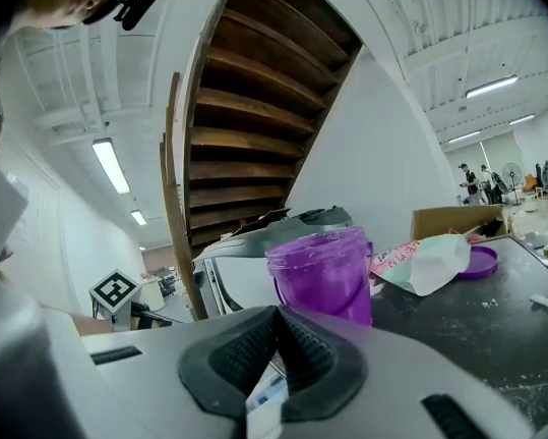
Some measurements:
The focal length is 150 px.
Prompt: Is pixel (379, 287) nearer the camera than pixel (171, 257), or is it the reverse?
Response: The closer one is pixel (379, 287).

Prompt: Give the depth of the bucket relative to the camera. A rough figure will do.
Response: Maybe 17 cm.

